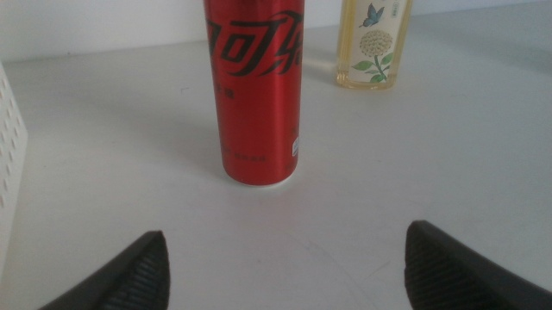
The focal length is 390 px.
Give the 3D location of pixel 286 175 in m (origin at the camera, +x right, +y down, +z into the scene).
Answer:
(0.005, 0.013, 0.286)

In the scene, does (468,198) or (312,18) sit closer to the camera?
(468,198)

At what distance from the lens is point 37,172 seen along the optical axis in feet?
0.966

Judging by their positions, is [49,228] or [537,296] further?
[49,228]

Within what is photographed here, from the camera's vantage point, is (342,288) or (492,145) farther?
(492,145)

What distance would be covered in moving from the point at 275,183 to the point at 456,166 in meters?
0.141

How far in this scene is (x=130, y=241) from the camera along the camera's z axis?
0.791 feet

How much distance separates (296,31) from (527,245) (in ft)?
0.623

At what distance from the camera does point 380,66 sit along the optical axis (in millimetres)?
379

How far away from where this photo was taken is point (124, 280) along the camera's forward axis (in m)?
0.088

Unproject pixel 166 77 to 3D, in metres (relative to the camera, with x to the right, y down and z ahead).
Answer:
(-0.124, -0.088, 0.427)

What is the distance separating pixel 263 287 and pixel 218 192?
0.086m

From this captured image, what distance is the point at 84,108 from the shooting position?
37.2cm

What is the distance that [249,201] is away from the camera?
0.887 feet

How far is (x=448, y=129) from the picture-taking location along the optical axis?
0.344 metres

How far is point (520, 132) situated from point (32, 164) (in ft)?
1.322

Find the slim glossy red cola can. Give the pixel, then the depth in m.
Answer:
(255, 90), 0.233 m

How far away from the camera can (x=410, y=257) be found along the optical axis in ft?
0.373
